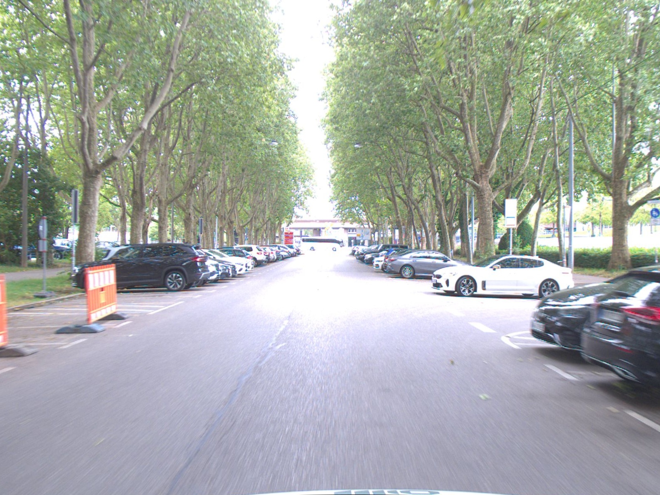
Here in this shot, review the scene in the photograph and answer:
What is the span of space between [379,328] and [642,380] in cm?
636

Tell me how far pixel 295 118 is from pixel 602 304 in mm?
57598

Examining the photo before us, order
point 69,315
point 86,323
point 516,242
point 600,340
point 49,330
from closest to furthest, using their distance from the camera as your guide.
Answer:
point 600,340, point 49,330, point 86,323, point 69,315, point 516,242

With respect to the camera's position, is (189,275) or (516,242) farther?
(516,242)

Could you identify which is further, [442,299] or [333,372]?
[442,299]

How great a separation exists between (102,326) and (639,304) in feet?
30.8

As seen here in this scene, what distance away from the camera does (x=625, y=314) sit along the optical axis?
698 cm

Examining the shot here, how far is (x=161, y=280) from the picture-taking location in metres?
23.5

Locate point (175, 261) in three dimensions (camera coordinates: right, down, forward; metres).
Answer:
(-5.37, 0.45, 23.38)

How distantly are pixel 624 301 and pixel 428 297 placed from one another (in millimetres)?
13816

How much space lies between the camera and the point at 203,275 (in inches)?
928

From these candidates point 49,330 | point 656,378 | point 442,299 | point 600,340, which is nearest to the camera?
point 656,378

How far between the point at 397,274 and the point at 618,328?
86.7 ft

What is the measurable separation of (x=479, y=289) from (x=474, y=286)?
171mm

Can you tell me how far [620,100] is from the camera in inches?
1378

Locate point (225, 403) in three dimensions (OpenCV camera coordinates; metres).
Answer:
(-1.03, 1.47, 6.63)

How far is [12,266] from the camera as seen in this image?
38.4 m

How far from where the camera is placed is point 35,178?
39037 mm

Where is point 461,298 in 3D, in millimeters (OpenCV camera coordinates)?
(4228, 1543, 21306)

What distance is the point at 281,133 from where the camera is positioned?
6129 centimetres

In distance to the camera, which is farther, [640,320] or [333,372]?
[333,372]

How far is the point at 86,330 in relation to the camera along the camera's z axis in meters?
12.1

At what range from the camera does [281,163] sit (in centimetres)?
6593
